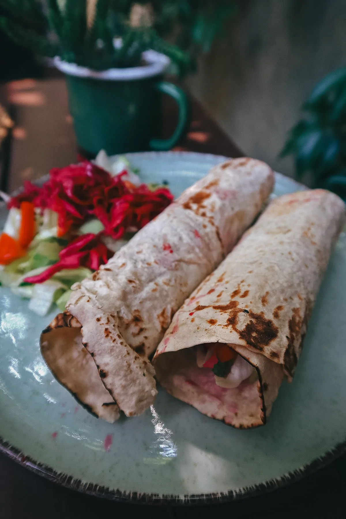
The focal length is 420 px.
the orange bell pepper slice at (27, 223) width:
10mm.
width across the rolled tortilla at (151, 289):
44mm.
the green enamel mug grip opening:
85mm.
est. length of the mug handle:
55mm.
